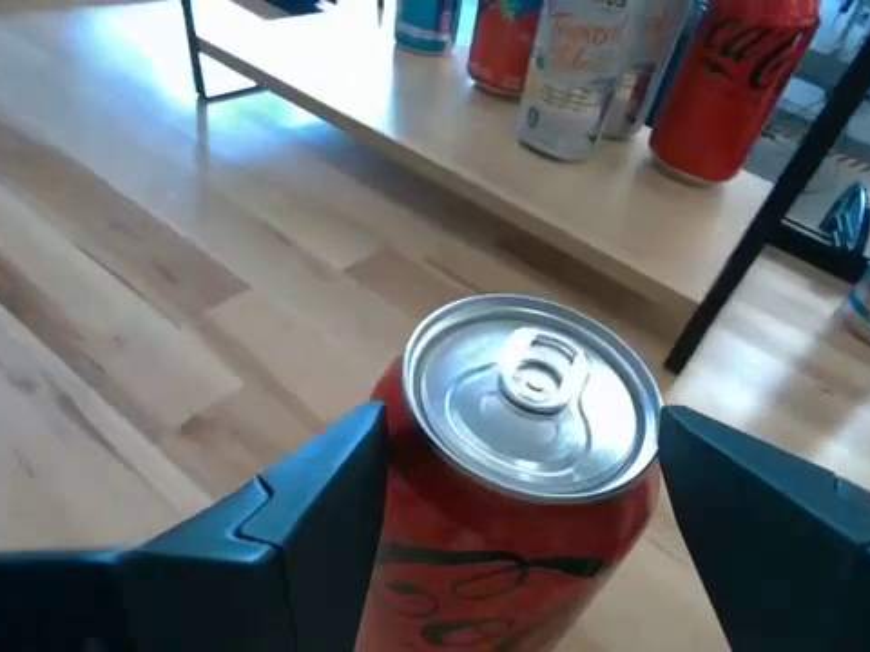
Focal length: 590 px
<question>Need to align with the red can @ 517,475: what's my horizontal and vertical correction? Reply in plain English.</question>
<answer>0.5 centimetres left and 0.0 centimetres down.</answer>
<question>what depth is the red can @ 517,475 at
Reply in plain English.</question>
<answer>That's 9.6 centimetres.</answer>
